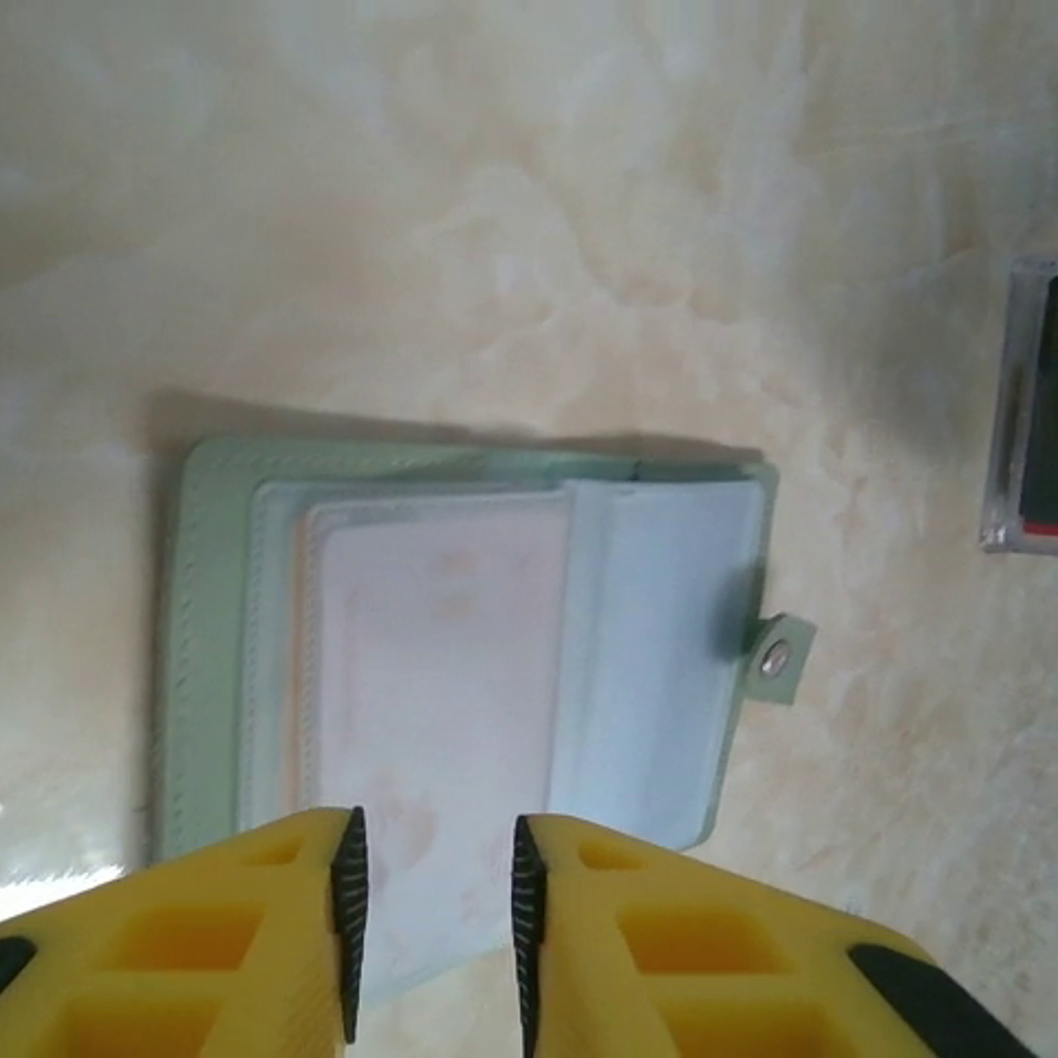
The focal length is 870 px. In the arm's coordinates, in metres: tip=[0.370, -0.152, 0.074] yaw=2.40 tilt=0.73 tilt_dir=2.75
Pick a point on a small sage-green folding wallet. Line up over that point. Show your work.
Small sage-green folding wallet: at (197, 783)
Going straight down, the gripper lands at: (204, 688)
Offset right in the image ≈ -0.002 m
Offset up in the image ≈ -0.015 m
Image right, in the arm's axes = (cos(yaw), sin(yaw)) = (cos(2.40), sin(2.40)) = (-0.737, 0.675)
Image up, in the arm's axes = (-sin(yaw), cos(yaw)) = (-0.675, -0.737)
Move = offset right × image right + offset up × image up = -0.002 × (-0.737, 0.675) + (-0.015) × (-0.675, -0.737) = (0.012, 0.010) m
Goal = tip + move = (0.370, -0.152) + (0.012, 0.010) = (0.382, -0.142) m
Length of the move = √(0.012² + 0.010²) = 0.016 m
Lined up before moving (within 0.02 m)? 0.016 < 0.02, so yes
